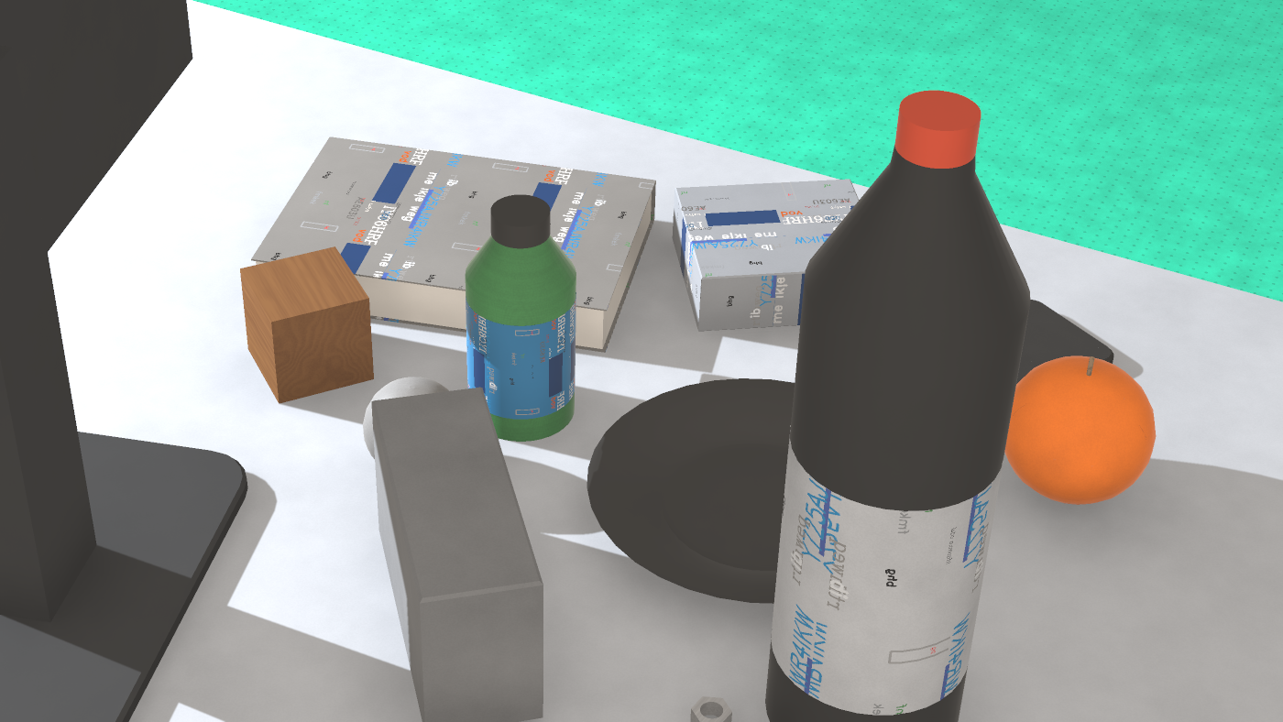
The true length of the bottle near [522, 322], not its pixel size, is 133 mm.
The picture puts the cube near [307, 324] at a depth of 1096 mm.
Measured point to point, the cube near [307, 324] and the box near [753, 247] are 259 mm apart.
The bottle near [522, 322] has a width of 56 mm.
